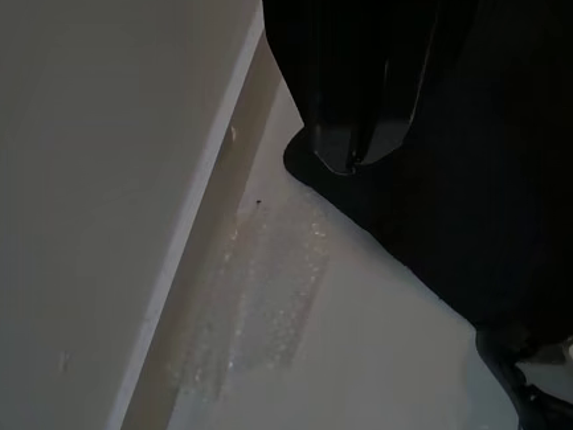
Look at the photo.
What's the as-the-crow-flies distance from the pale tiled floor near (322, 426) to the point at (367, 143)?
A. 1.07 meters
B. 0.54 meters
B
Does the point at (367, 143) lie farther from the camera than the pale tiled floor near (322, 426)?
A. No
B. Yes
A
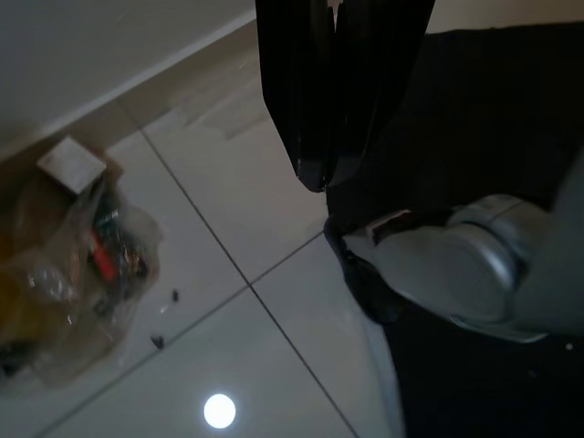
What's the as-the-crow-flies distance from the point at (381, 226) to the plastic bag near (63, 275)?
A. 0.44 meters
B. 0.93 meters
A
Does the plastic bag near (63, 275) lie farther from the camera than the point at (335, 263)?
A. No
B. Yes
A
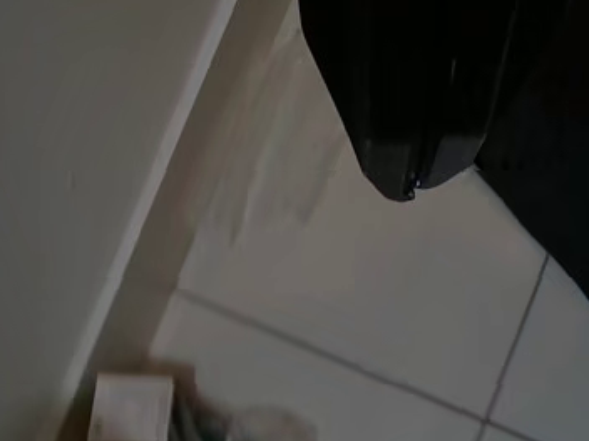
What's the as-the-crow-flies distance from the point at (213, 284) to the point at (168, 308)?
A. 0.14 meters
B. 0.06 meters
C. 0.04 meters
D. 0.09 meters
B
